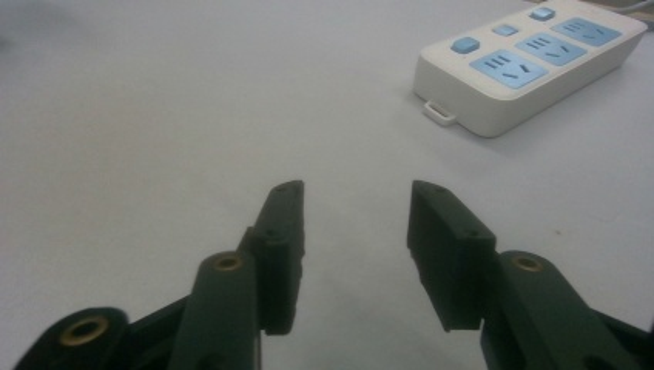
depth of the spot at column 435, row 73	20.5 cm
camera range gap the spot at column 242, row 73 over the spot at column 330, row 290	11.0 cm
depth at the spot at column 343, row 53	27.0 cm
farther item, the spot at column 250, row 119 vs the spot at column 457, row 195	the spot at column 250, row 119
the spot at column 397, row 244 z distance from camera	15.7 cm
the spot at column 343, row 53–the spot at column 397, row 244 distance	17.7 cm
